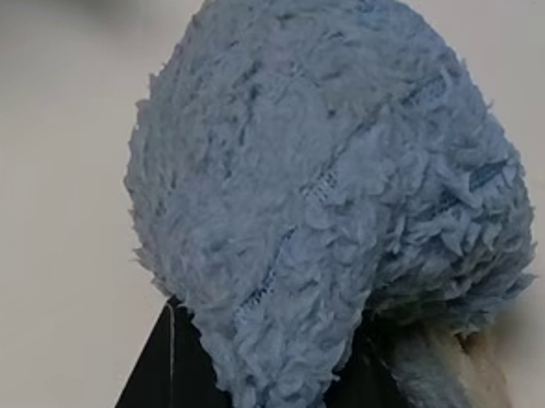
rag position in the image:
(323, 190)
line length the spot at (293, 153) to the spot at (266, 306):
20 mm
